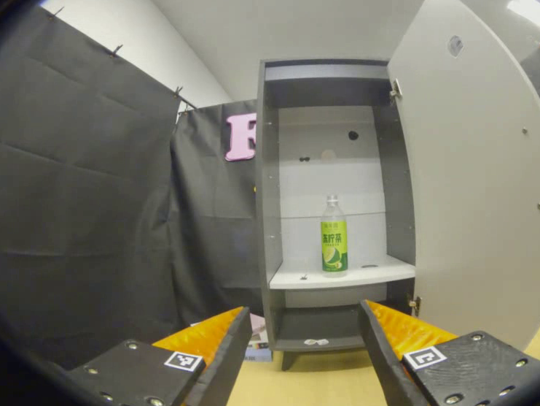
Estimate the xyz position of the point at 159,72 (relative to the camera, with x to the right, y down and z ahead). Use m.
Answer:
(-1.077, -1.306, 1.657)

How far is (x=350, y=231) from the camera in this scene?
740 mm

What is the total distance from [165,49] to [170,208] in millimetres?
1860

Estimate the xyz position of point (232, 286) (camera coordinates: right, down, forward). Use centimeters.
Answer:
(-19.6, 47.9, 110.3)

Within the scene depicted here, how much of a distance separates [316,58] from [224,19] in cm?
221.2

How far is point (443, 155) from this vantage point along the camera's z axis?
31.9 centimetres

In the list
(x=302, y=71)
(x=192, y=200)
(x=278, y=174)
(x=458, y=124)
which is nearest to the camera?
(x=458, y=124)

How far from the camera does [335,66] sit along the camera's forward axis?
558 mm

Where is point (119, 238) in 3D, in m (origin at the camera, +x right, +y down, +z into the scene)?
(-0.704, 0.201, 0.916)

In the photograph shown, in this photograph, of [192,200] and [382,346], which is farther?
[192,200]

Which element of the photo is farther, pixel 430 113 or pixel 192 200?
pixel 192 200

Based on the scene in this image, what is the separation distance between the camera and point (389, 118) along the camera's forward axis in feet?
1.936

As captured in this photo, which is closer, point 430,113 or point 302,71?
point 430,113

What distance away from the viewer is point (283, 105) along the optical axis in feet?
2.540

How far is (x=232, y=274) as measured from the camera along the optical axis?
1.120 metres

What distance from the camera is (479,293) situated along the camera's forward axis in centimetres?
21.3

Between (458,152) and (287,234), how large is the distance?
592 millimetres

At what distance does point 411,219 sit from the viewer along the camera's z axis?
0.508 metres

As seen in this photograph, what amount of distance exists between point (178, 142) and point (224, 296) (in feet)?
3.639

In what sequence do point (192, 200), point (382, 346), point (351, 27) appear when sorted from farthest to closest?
point (351, 27), point (192, 200), point (382, 346)

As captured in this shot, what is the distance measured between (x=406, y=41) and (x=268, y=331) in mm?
852

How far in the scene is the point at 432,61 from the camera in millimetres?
272

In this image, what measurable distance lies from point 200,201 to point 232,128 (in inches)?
21.82
